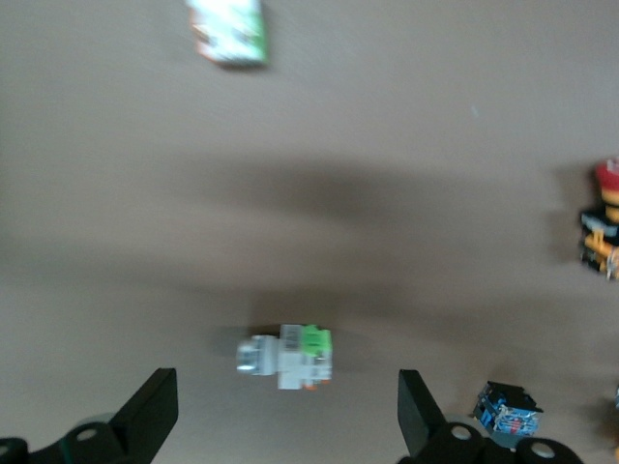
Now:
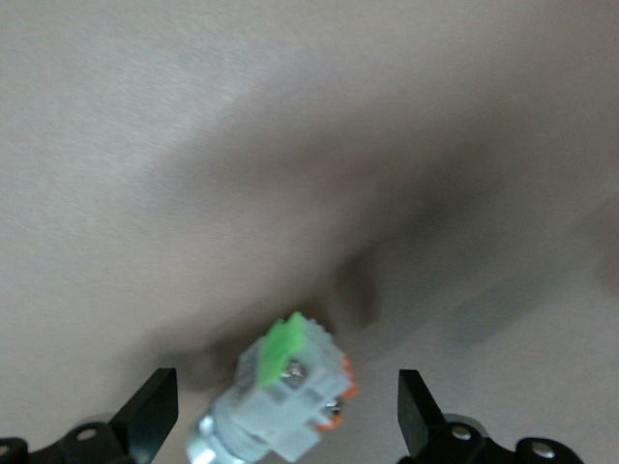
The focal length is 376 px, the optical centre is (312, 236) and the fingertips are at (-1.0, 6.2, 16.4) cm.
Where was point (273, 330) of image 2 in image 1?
[308, 326]
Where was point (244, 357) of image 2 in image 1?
[286, 327]
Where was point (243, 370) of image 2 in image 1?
[288, 335]
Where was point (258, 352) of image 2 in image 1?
[298, 332]
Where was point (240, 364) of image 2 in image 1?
[284, 330]
